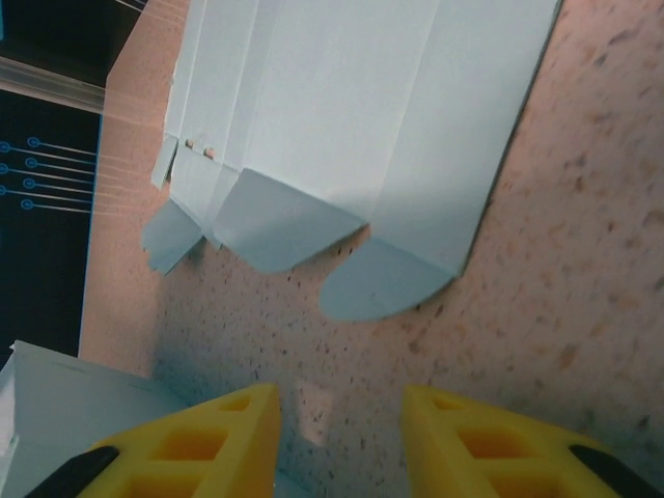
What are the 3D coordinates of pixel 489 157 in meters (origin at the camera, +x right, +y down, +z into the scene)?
(0.041, -0.026, 0.108)

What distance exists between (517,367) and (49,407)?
5.90 inches

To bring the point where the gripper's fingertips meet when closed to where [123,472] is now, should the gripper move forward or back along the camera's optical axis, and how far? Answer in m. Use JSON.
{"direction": "back", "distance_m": 0.036}

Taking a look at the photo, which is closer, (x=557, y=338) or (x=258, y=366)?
(x=557, y=338)

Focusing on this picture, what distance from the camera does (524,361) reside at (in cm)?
9.6

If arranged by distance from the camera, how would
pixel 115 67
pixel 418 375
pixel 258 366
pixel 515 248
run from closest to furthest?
pixel 515 248 < pixel 418 375 < pixel 258 366 < pixel 115 67

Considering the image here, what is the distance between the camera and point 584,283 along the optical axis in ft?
0.286

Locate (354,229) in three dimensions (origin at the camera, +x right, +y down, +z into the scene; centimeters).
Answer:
(0.7, -0.8, 14.5)

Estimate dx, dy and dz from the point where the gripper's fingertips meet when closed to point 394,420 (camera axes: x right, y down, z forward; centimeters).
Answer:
(1.8, 1.7, 3.3)

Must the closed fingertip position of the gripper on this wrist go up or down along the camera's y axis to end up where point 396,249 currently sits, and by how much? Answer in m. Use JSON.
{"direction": "up", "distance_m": 0.036}

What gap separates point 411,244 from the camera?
12.6cm

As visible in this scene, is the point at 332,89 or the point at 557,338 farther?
the point at 332,89

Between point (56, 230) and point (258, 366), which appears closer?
point (258, 366)

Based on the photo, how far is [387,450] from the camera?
127 mm

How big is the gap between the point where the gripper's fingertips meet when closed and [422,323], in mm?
40

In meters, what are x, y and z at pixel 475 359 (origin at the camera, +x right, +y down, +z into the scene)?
(0.037, 0.028, 0.106)

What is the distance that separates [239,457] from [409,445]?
4.0 centimetres

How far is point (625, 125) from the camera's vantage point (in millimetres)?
84

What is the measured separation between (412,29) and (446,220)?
6.7cm

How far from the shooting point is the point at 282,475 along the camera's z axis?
6.69 inches

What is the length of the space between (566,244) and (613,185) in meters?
0.015

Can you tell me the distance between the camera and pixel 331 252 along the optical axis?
15.9 cm

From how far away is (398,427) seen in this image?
0.408ft

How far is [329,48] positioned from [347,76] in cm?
2.1

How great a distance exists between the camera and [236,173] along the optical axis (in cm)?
23.3

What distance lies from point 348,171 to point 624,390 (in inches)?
4.22

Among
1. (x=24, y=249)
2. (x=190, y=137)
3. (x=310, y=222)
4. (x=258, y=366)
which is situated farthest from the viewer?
(x=24, y=249)
